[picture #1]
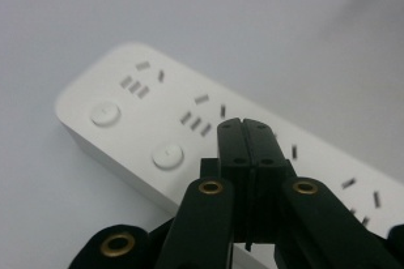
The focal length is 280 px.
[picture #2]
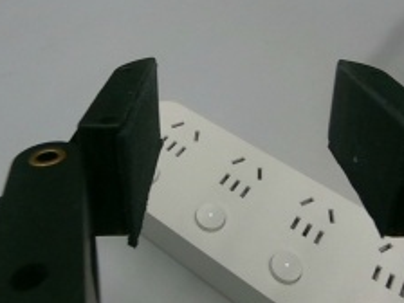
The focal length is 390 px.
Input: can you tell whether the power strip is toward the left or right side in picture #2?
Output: right
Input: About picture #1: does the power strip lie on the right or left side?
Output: left
